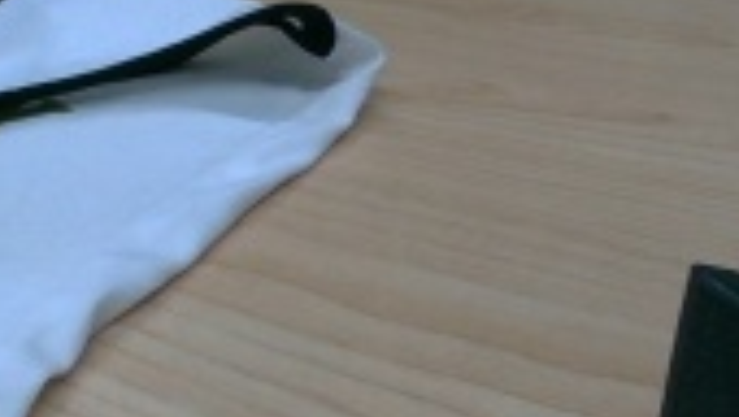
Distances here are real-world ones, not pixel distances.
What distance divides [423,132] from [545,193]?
40 mm

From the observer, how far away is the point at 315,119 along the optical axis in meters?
0.260

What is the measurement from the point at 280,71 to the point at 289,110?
0.083ft

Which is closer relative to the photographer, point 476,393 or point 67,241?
point 476,393

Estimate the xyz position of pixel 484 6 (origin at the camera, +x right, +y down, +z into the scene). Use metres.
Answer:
(0.038, -0.070, 0.344)

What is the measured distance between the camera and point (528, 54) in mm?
312

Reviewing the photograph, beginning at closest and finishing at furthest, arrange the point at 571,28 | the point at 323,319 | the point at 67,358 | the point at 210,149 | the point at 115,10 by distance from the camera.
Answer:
the point at 67,358 < the point at 323,319 < the point at 210,149 < the point at 115,10 < the point at 571,28

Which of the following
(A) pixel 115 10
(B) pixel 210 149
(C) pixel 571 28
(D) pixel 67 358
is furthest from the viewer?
(C) pixel 571 28

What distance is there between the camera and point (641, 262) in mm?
221

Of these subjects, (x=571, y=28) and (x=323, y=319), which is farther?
(x=571, y=28)

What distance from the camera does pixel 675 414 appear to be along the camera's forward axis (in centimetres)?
10.4

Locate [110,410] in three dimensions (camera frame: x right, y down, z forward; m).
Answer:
(-0.049, 0.038, 0.171)

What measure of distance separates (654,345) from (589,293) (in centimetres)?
1.8

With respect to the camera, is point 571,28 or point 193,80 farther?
point 571,28

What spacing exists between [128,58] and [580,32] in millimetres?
147

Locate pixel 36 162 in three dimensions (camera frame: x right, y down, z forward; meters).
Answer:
(-0.088, -0.012, 0.240)

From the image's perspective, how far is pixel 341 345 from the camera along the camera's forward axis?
19.1 centimetres

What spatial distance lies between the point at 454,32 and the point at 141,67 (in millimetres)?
109

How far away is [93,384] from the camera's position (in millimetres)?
177

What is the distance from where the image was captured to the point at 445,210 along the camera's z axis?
234 mm

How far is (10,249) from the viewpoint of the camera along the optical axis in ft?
0.675

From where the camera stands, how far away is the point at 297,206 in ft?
0.765

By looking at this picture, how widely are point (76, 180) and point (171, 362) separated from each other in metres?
0.072
